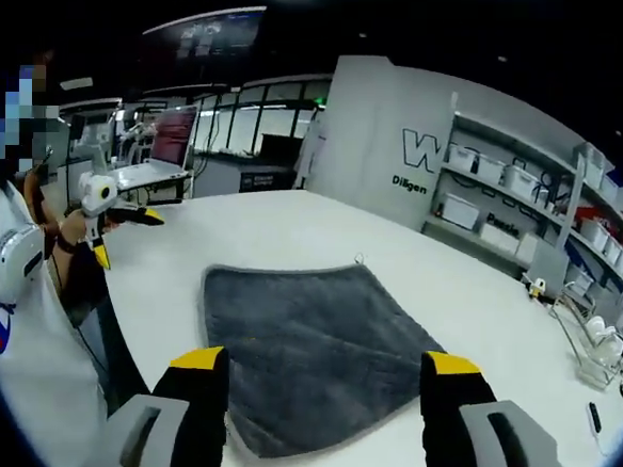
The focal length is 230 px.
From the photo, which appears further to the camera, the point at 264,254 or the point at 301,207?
the point at 301,207

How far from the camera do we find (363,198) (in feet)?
9.458

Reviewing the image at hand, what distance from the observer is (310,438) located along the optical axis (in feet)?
0.524

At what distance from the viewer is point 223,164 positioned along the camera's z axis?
2414 mm

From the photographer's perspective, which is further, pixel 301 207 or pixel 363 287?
pixel 301 207

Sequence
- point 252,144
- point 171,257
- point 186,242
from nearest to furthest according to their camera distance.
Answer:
point 171,257 < point 186,242 < point 252,144

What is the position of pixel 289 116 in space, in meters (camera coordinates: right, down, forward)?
(-0.442, -2.294, 3.999)

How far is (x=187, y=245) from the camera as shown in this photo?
496 mm

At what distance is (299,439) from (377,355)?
15.7 cm

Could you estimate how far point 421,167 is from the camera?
2435mm

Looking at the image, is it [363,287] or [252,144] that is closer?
[363,287]

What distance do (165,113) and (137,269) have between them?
72.4cm

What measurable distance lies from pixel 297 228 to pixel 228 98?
5.824 meters

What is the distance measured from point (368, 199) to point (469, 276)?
7.436 feet

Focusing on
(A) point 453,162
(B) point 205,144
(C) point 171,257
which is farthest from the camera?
(B) point 205,144

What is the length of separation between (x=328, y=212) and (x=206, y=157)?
2349 millimetres

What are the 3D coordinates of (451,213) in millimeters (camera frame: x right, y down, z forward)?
(1444, -231, 2018)

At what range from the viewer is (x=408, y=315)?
0.392 m

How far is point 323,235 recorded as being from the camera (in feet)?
2.461

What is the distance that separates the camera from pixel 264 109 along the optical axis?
14.153 ft

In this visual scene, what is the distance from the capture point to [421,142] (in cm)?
236.5

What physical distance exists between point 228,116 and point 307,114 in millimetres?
2461

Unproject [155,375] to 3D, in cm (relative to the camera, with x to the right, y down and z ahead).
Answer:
(-19.5, 16.7, 18.5)
